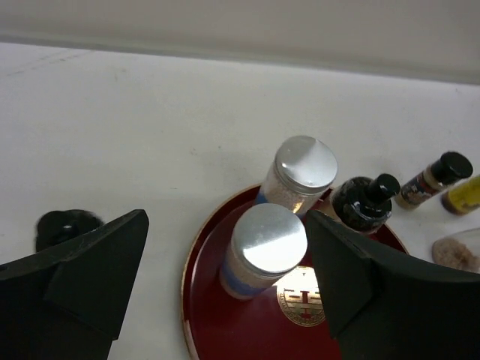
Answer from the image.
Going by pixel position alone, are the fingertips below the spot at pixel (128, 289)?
no

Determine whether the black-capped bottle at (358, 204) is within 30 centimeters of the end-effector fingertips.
yes

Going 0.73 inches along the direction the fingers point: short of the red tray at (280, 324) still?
no

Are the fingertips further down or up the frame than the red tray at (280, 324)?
up

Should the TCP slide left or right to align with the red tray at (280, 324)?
right

